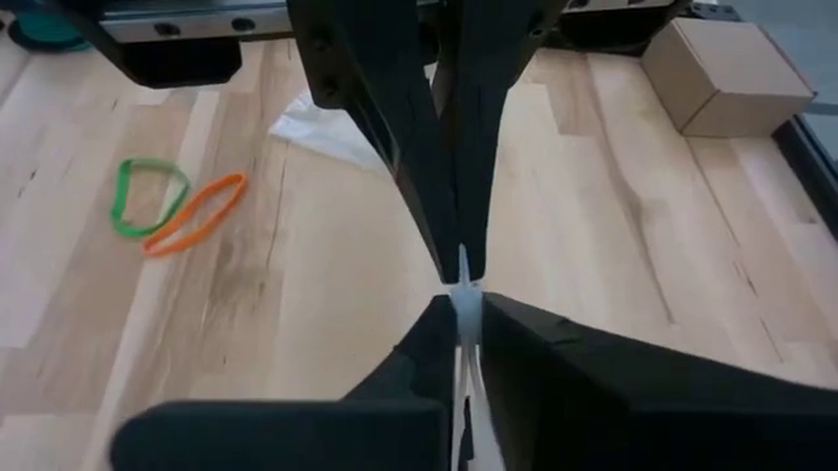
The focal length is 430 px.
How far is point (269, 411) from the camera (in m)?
0.04
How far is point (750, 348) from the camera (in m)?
0.30
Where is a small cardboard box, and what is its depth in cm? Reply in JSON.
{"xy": [728, 84], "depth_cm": 36.6}
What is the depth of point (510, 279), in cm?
29.9
